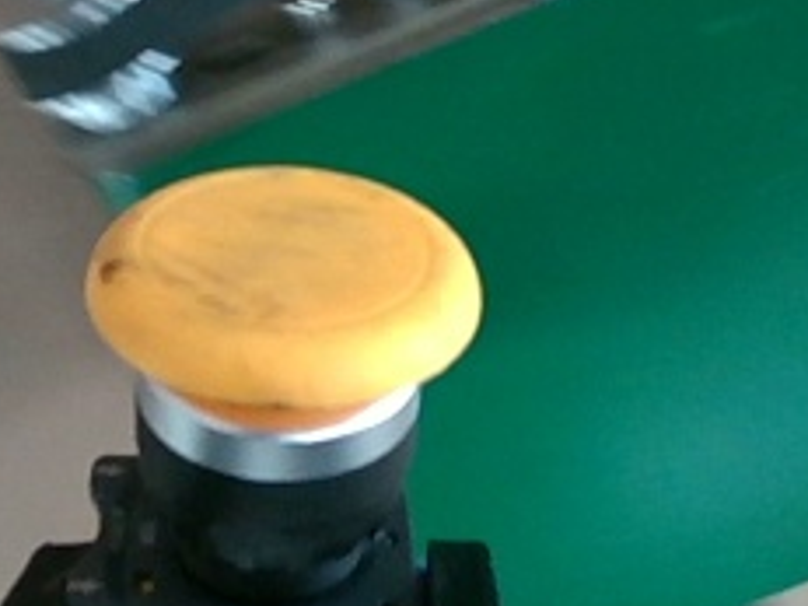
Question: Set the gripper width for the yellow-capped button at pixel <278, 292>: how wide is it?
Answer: 3.8 centimetres

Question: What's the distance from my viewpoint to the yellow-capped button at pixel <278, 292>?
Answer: 12.8 centimetres

